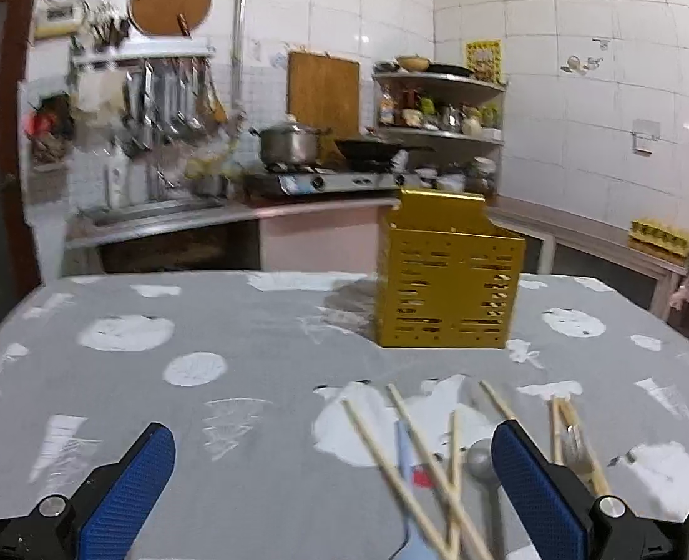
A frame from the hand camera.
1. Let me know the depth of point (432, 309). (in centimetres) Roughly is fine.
40 cm.
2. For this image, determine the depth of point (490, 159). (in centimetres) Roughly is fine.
206 cm.
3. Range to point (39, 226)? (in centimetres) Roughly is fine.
118 cm.
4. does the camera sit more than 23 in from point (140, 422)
No.
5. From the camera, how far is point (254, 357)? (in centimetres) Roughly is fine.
38 cm.
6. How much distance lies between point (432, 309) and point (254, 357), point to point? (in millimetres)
193 mm.
